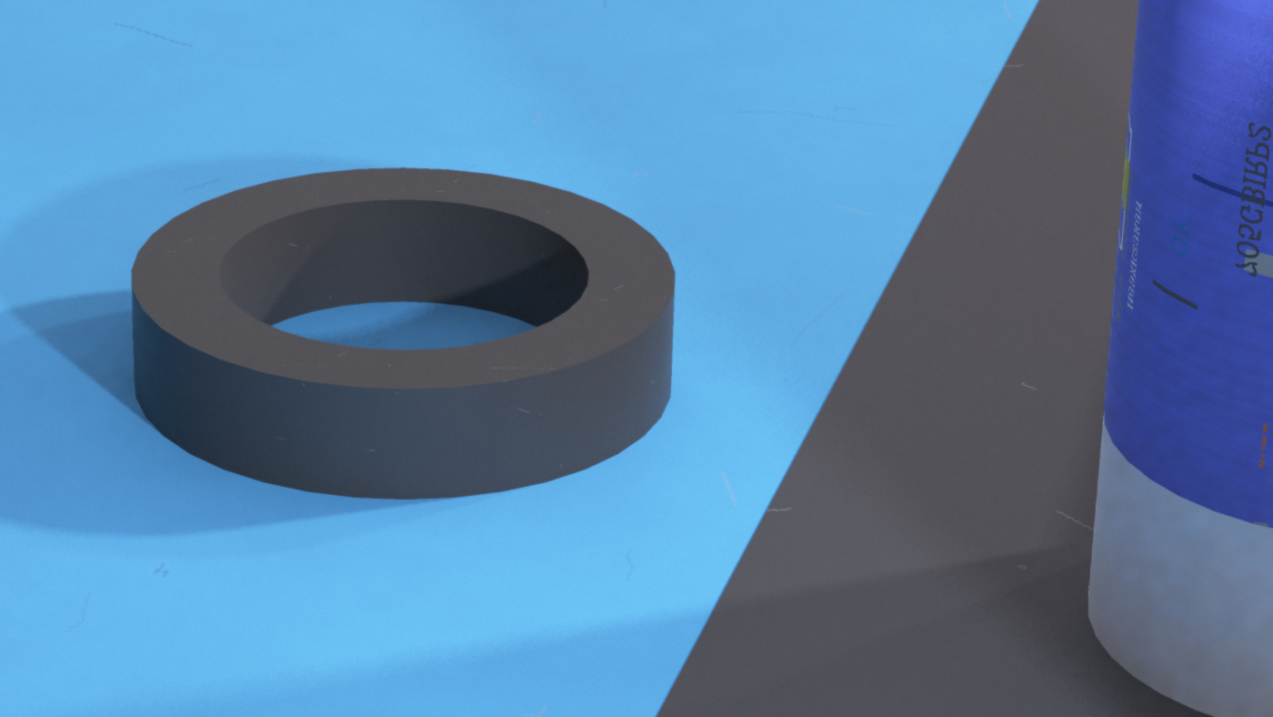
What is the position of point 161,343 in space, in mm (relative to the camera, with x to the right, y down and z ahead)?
(-95, -3, 808)

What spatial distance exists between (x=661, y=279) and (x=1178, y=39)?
0.173 meters

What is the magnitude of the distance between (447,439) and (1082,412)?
0.137 meters

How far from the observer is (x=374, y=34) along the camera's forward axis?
1027 millimetres

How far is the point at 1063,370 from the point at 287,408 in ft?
0.562

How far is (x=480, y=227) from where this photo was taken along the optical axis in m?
0.868

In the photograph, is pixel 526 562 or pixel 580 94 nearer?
pixel 526 562

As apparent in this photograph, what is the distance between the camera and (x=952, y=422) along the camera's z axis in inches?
32.75

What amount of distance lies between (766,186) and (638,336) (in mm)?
141

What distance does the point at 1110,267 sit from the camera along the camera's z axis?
906mm

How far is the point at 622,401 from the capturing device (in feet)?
2.660

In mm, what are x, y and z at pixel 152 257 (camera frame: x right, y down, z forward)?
(-100, -21, 838)

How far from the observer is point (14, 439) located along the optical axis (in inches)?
32.03

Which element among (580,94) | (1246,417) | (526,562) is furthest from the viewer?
(580,94)

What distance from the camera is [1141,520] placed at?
2.384ft

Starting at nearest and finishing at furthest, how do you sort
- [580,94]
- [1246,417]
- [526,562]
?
[1246,417]
[526,562]
[580,94]

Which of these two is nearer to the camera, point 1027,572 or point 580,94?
point 1027,572

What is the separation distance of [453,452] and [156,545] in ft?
0.200

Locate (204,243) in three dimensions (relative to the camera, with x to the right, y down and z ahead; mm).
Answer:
(-90, -24, 845)

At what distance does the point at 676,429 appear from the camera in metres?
0.826

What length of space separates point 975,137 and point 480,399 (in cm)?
22.5

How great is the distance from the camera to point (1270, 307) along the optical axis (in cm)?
69.0
